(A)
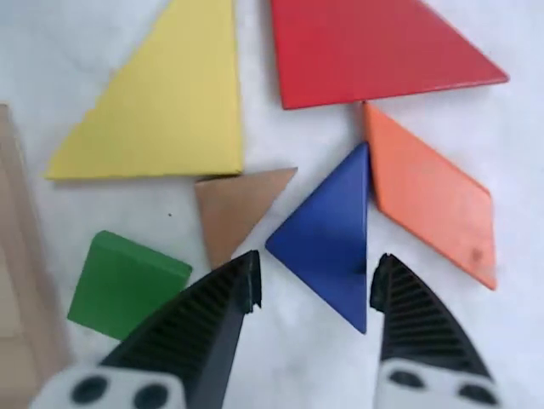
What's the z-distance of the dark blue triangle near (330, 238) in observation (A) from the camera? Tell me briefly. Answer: Depth: 13.1 centimeters.
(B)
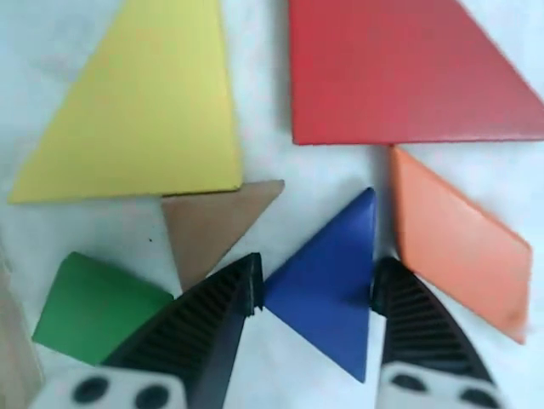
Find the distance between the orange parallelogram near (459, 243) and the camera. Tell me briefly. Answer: Its depth is about 10.5 centimeters.
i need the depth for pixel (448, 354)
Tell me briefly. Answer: The camera is 8.3 centimeters from pixel (448, 354).
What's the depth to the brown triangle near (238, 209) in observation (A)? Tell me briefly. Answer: The depth is 13.3 centimeters.
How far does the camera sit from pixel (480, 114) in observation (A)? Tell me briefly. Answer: Maybe 12.2 centimeters.
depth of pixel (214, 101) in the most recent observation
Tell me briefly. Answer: 9.8 centimeters, roughly.
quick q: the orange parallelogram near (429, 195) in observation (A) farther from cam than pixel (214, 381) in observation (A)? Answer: yes
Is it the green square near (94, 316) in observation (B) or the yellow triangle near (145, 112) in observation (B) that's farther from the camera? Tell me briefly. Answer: The green square is farther.
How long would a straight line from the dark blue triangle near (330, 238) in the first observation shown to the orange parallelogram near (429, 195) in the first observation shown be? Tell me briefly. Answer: roughly 3.4 centimeters
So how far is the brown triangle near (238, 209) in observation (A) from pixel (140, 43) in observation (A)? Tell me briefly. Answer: My estimate is 6.3 centimeters.
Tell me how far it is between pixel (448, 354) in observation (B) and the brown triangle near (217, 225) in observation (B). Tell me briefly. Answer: I get 6.6 centimeters.
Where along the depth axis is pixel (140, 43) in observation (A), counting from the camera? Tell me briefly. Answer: 12.7 centimeters from the camera.
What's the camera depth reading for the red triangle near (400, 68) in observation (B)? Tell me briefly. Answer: Depth: 9.0 centimeters.
